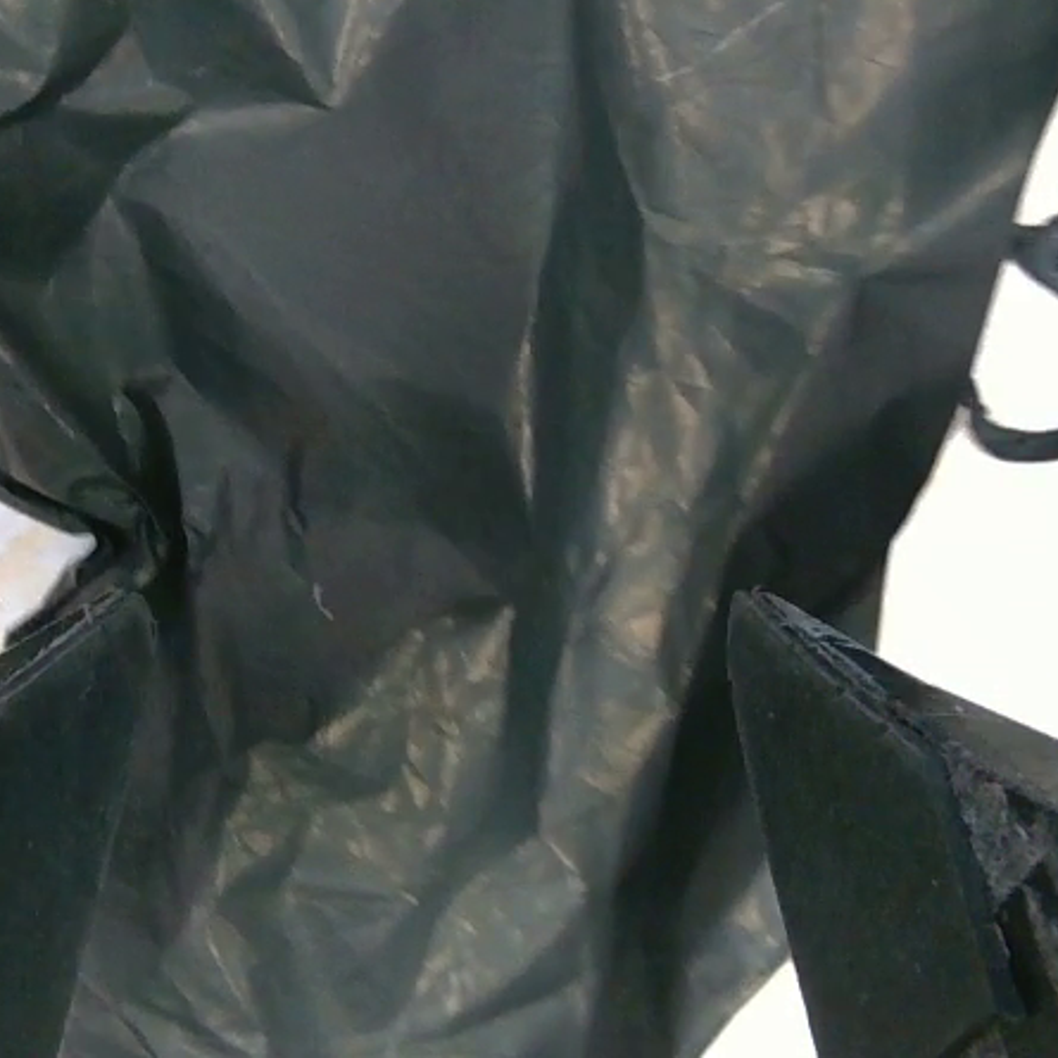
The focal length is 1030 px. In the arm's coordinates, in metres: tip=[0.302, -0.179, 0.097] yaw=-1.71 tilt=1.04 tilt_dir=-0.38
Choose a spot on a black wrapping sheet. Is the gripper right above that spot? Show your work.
Black wrapping sheet: pixel (407, 250)
Spot straight below the gripper: (363, 619)
Offset right in the image ≈ 0.001 m
Offset up in the image ≈ 0.061 m
Image right, in the arm's axes = (cos(yaw), sin(yaw)) = (cos(-1.71), sin(-1.71)) = (-0.139, -0.990)
Image up, in the arm's axes = (-sin(yaw), cos(yaw)) = (0.990, -0.139)
Move = offset right * image right + offset up * image up = 0.001 * (-0.139, -0.990) + 0.061 * (0.990, -0.139) = (0.060, -0.009) m
Goal = tip + move = (0.302, -0.179) + (0.060, -0.009) = (0.362, -0.188) m
Distance to move = sqrt(0.060^2 + (-0.009)^2) = 0.061 m
Lined up (within 0.02 m)? 0.061 >= 0.02, so no
